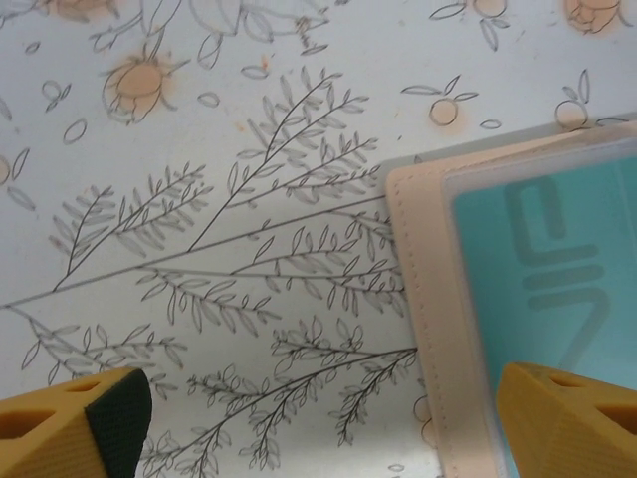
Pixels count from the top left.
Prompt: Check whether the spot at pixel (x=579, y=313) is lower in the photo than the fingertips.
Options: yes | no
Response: no

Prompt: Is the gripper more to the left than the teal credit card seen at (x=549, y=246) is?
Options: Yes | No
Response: Yes

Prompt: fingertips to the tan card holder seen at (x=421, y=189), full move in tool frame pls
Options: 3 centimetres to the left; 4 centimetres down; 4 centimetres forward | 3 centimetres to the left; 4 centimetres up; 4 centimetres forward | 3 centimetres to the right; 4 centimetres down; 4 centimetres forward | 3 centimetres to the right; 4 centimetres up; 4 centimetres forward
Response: 3 centimetres to the right; 4 centimetres up; 4 centimetres forward

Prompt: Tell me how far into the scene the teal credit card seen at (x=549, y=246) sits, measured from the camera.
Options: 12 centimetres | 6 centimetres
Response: 12 centimetres

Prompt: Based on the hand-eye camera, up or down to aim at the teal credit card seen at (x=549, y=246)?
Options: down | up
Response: up

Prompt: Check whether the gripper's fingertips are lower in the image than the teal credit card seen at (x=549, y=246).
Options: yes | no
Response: yes

